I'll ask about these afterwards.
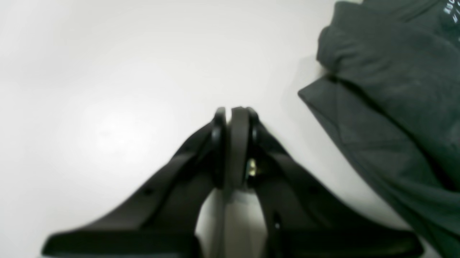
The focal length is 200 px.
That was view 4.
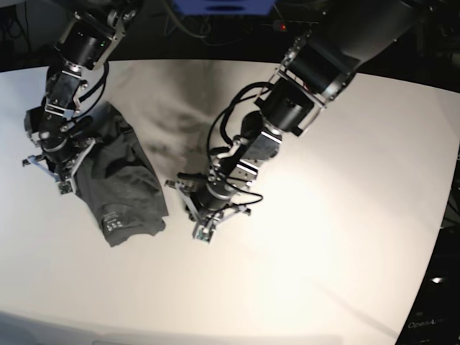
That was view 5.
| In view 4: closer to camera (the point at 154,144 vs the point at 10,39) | The point at 154,144 |
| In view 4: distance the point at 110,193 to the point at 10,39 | 6.8 in |
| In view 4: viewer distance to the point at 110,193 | 5.3 in |
